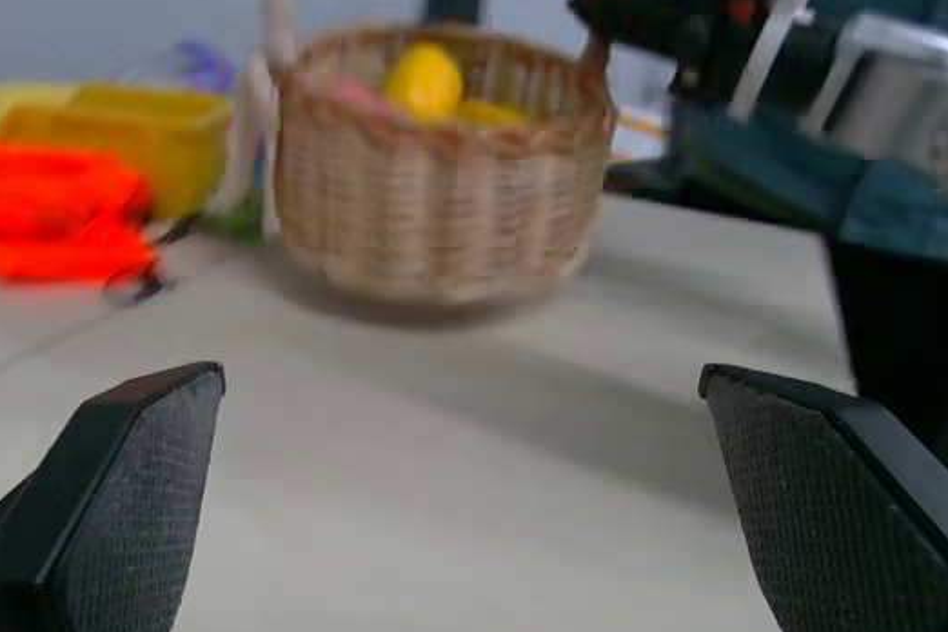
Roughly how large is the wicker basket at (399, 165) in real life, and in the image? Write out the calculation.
Real size ≈ 18.0 cm
Edge pixels: (277, 164), (604, 169)
Size in the image = √((604 − 277)² + (169 − 164)²) = 327 px
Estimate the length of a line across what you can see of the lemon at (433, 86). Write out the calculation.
Real size ≈ 4.8 cm
Edge pixels: (398, 62), (458, 103)
Size in the image = √((458 − 398)² + (103 − 62)²) = 73 px
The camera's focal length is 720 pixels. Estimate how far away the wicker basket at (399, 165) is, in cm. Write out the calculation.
Distance = focal length × real size ÷ size in the image = 720 × 18.0 ÷ 327 = 39.6 cm
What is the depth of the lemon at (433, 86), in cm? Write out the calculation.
Distance = focal length × real size ÷ size in the image = 720 × 4.8 ÷ 73 = 47.3 cm
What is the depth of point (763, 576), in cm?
8.7
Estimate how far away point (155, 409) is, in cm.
7.7
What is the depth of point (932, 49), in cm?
33.2
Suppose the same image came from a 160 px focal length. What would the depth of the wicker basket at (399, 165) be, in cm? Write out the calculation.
Distance = focal length × real size ÷ size in the image = 160 × 18.0 ÷ 327 = 8.8 cm
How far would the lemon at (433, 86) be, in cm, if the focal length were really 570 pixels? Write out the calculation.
Distance = focal length × real size ÷ size in the image = 570 × 4.8 ÷ 73 = 37.5 cm
